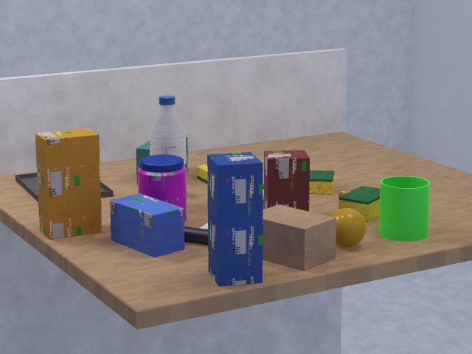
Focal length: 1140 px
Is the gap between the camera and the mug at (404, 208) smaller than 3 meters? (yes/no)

Yes.

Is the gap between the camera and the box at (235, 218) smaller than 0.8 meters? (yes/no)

No.

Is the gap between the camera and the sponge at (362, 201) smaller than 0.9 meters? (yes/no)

No.

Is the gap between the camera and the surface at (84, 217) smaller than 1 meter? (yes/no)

No.

